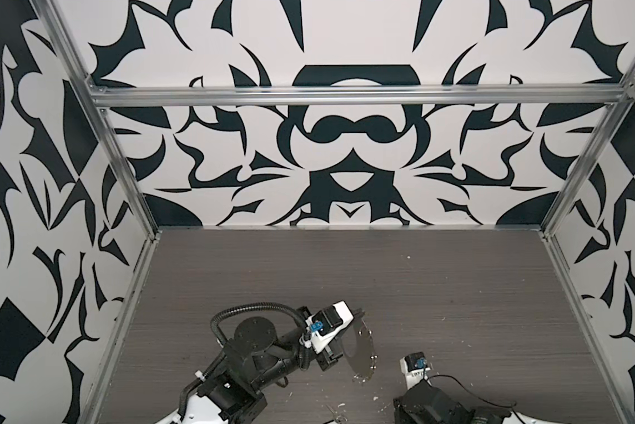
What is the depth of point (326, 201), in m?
1.226
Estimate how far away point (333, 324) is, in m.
0.569
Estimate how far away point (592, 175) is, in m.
1.109
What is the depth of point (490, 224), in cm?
129.5
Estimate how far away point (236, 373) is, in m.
0.605
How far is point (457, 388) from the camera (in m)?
0.770
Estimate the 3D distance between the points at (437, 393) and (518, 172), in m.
0.769
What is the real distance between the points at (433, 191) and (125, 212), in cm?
86.2
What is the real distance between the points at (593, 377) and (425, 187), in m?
0.628
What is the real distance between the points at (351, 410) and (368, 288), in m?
0.340
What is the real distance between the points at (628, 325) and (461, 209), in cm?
51.5
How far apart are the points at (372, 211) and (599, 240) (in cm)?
59.8
